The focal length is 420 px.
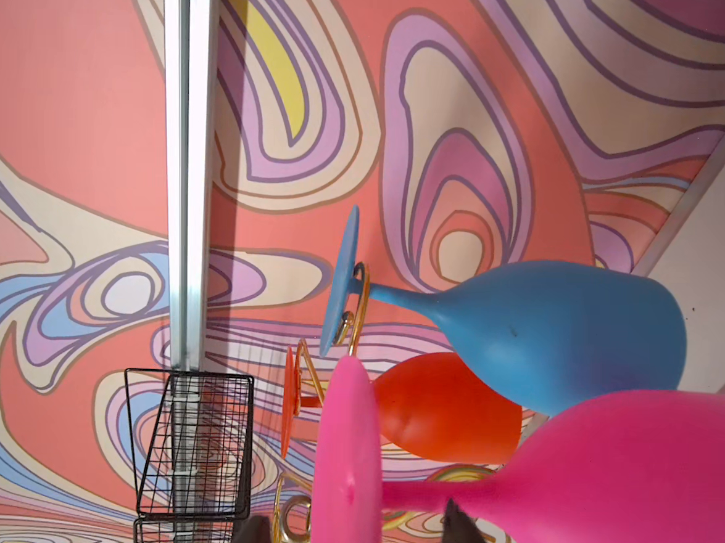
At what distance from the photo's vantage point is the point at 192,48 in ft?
0.957

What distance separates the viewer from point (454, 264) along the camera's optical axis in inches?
17.67

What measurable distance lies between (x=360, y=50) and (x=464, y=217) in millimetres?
174

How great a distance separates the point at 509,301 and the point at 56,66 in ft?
1.193

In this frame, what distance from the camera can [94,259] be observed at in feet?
1.335

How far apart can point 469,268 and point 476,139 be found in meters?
0.129

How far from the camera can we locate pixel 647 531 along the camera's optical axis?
114 millimetres

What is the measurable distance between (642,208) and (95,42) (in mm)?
504

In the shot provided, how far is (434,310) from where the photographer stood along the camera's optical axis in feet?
0.740

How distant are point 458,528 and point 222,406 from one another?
1.659 feet

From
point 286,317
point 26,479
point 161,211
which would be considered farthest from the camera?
point 26,479

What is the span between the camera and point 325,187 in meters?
0.392

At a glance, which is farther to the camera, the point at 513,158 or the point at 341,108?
the point at 513,158

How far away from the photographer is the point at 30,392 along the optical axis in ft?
1.609

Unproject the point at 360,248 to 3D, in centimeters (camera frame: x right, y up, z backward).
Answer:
(-0.4, 2.1, -42.9)

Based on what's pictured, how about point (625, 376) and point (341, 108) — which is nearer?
point (625, 376)

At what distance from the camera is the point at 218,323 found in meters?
0.462

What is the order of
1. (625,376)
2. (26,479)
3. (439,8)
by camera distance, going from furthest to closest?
(26,479) → (439,8) → (625,376)

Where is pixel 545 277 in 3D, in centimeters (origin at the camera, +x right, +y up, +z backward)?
(9.4, -0.4, -21.8)

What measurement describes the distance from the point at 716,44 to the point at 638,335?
29.7 cm

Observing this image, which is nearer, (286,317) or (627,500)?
(627,500)

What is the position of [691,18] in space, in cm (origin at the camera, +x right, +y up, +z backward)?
(25.8, 18.5, -34.8)

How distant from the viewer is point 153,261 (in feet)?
1.359
